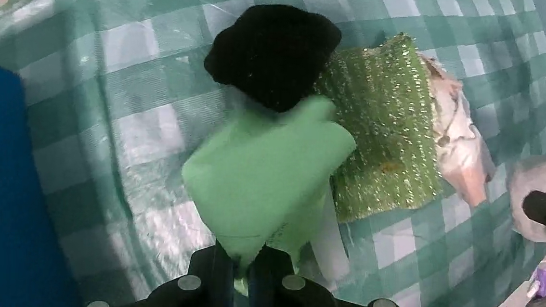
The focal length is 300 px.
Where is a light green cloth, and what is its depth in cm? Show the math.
Pixel: (255, 183)
Edge pixels: (211, 231), (345, 129)
Size in the image = sqrt((345 - 211)^2 + (231 - 129)^2) = 168 px
Real size: about 5.9 cm
Depth = focal length * real size / size in the image = 300 * 5.9 / 168 = 10.5 cm
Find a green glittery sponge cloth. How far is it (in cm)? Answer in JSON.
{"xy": [378, 87], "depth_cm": 15.8}
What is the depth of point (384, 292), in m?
0.183
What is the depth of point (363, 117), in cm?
16.4
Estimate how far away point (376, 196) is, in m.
0.168
